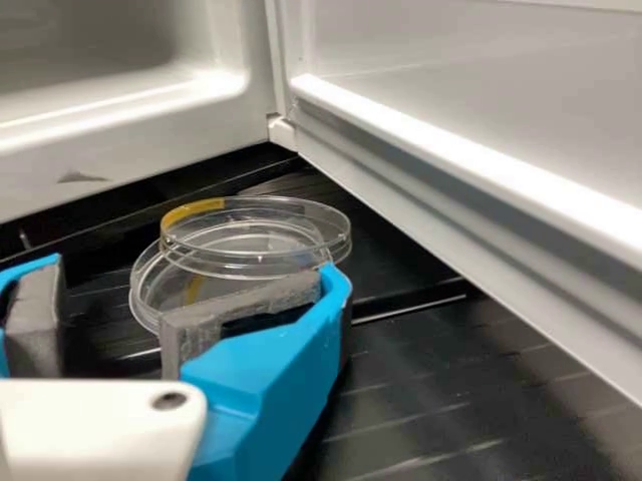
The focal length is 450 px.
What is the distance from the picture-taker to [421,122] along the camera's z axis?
15.1 centimetres

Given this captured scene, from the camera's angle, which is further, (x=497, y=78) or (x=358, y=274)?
(x=358, y=274)

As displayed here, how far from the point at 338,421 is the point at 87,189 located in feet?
0.571

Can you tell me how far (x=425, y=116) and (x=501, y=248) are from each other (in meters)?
0.050

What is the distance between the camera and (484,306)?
0.655 ft

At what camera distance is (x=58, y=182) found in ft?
0.744

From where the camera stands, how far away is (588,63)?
0.093m

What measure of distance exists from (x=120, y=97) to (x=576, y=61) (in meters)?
0.248

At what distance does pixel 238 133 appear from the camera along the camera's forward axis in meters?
0.278

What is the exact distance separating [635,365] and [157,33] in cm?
36.8

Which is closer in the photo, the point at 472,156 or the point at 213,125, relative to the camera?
the point at 472,156

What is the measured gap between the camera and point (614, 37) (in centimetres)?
8.6

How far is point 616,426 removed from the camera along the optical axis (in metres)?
0.147

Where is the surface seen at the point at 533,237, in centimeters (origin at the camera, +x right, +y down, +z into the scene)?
(5.5, 0.0, 11.7)

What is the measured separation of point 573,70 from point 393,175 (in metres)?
0.084

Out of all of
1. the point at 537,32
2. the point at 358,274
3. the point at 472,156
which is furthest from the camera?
the point at 358,274

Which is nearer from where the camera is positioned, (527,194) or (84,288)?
(527,194)

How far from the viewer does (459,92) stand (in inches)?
5.15

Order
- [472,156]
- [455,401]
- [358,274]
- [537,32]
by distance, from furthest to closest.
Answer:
1. [358,274]
2. [455,401]
3. [472,156]
4. [537,32]

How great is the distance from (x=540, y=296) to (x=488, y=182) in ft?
0.117

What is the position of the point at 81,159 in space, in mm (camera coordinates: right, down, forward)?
(-120, -40, 229)

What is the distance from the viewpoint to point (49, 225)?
23.6cm

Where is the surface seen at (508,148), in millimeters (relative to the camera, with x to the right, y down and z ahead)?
(50, -24, 120)
